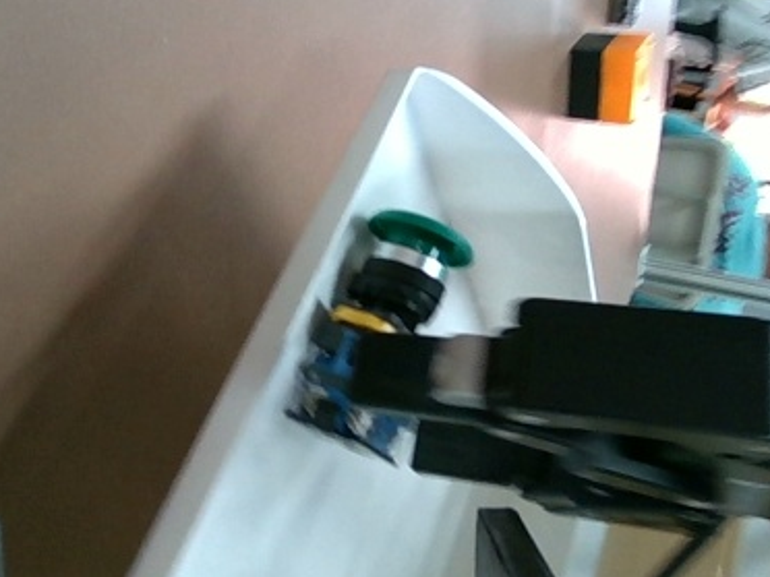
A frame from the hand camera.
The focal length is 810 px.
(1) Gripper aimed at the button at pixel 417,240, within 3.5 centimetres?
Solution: No.
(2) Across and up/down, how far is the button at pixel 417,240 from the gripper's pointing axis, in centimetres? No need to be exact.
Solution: right: 5, up: 5
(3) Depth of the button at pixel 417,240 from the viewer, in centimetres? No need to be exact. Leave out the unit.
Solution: 29
